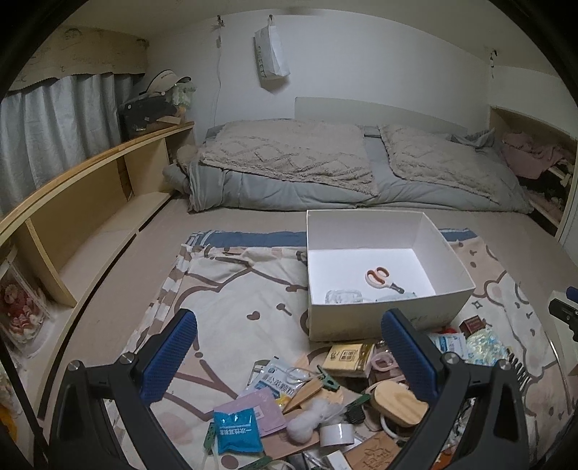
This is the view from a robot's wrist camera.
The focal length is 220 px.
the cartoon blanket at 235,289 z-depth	0.469 metres.
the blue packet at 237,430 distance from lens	0.210 metres.
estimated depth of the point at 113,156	0.476 metres.
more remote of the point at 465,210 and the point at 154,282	The point at 465,210.
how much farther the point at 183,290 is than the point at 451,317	0.099 metres.
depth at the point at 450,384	0.048 metres.
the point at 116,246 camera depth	0.549 metres.
